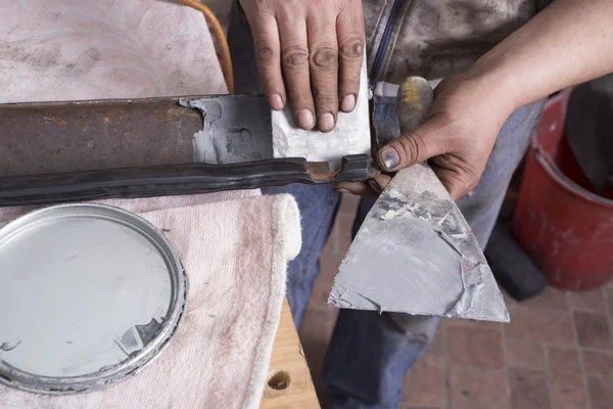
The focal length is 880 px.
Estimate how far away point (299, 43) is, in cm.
83.8
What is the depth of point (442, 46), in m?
0.98
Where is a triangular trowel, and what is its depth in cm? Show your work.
Pixel: (418, 244)
Edges: (402, 85), (426, 314)
Apparent span = √((426 − 402)² + (314 − 85)²) = 230 px
Real span ≈ 21.0 cm
Depth = focal length × real span / apparent span = 880 × 21.0 / 230 = 80.3 cm
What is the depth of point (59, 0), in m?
1.00
